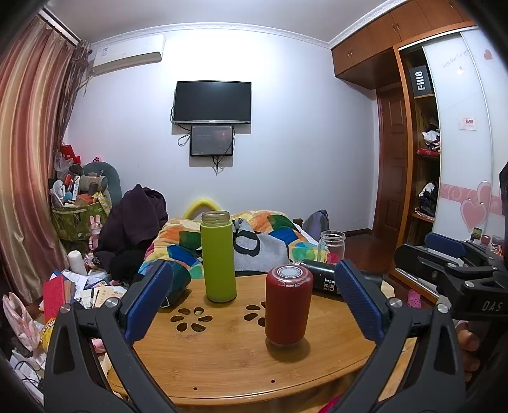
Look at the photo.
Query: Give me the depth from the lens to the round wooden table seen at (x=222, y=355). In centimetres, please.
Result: Approx. 21.9 cm
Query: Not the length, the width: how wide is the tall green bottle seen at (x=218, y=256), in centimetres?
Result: Approx. 6.0 cm
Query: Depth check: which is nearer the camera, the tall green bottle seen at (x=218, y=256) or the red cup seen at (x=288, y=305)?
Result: The red cup
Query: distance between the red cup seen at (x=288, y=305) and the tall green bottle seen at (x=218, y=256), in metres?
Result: Approx. 0.175 m
